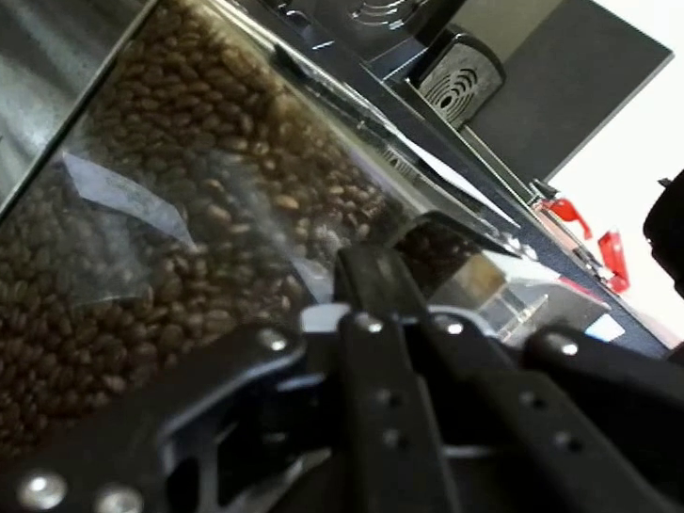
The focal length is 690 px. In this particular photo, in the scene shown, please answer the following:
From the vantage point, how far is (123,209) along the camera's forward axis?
0.790 ft

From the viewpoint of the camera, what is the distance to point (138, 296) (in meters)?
0.229

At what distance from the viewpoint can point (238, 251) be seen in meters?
0.214

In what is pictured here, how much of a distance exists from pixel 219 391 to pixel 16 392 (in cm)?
18.3

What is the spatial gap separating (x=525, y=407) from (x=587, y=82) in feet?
2.868

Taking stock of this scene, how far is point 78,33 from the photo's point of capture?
273 mm

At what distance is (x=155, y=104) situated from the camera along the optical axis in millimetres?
241

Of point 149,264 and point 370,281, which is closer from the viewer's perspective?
point 370,281

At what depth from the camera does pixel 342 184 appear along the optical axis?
199 millimetres

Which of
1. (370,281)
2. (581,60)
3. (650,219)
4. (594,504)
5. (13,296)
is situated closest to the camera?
(594,504)

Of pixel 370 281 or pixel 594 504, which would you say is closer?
pixel 594 504

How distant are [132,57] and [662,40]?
2.548ft

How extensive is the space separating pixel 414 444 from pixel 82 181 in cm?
20.5

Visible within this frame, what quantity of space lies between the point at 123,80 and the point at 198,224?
7.4 centimetres

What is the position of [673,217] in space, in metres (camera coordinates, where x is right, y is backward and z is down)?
(0.213, -0.482, -0.026)

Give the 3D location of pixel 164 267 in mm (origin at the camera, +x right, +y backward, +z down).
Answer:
(-60, -227, 4)

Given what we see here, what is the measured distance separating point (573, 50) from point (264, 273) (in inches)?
31.78

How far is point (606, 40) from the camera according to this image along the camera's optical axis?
0.887 metres

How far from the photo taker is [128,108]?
249mm

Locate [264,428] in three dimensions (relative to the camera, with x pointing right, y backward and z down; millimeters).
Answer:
(-14, -124, 31)

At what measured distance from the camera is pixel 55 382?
240 mm

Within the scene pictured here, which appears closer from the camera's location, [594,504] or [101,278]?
[594,504]

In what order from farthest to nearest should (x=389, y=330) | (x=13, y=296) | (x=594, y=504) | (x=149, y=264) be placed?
(x=13, y=296)
(x=149, y=264)
(x=389, y=330)
(x=594, y=504)
